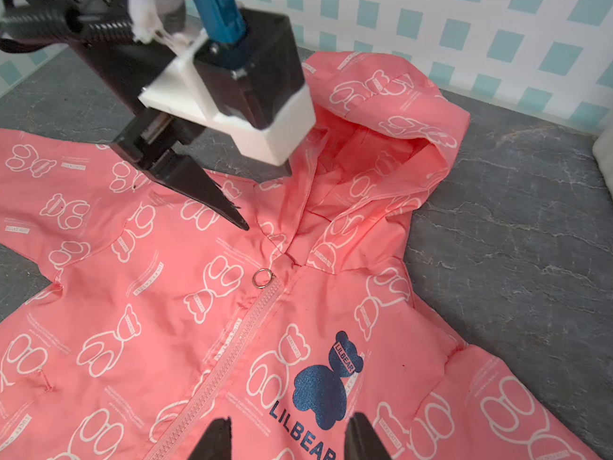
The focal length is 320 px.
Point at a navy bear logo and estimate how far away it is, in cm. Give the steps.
Position in the image: (328, 380)
Endpoints: (307, 410), (359, 356)
Apparent size = √((359 - 307)² + (410 - 356)²) = 75 px
True size ≈ 5.9 cm
Distance = focal length × true size / apparent size = 320 × 5.9 / 75 = 25.2 cm
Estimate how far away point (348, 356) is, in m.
0.27
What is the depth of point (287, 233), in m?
0.32
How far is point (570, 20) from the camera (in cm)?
34.1
